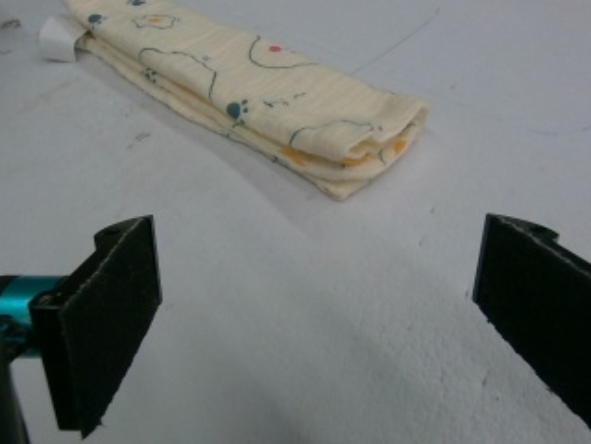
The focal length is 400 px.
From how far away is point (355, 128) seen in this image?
6.84 inches

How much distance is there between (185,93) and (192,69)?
0.050ft

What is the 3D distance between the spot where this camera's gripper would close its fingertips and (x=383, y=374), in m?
0.058

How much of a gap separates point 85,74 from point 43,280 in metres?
0.253

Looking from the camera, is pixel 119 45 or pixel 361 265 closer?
pixel 361 265

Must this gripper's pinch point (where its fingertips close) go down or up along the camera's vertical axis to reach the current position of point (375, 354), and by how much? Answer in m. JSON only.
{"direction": "down", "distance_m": 0.038}

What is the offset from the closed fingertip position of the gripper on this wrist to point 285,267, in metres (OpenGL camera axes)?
(-0.007, -0.011, -0.056)

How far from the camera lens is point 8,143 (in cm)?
23.2

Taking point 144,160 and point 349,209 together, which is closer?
point 349,209

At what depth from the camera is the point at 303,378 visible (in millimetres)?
139

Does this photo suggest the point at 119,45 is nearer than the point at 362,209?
No

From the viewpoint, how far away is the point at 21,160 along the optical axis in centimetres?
22.1

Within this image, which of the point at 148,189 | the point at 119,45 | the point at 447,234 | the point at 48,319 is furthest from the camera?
the point at 119,45

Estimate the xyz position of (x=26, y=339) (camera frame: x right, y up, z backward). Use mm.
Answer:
(-45, -20, -64)

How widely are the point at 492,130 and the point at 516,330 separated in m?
0.157

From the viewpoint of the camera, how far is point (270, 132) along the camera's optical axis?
0.635ft

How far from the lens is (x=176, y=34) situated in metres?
0.253

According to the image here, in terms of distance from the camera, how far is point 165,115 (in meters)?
0.239

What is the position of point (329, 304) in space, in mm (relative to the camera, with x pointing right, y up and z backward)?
(13, -32, -157)

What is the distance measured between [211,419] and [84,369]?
78 millimetres

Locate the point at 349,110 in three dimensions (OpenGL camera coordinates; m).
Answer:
(0.027, 0.057, -0.206)

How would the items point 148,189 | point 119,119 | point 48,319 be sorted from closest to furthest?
point 48,319
point 148,189
point 119,119

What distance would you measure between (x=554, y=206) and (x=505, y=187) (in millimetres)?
21

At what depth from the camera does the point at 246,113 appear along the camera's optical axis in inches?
7.94

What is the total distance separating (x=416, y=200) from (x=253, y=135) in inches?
3.41

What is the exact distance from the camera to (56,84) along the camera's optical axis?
272 mm

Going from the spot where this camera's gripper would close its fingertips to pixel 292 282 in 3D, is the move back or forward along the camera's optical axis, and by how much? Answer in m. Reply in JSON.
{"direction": "forward", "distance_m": 0.052}
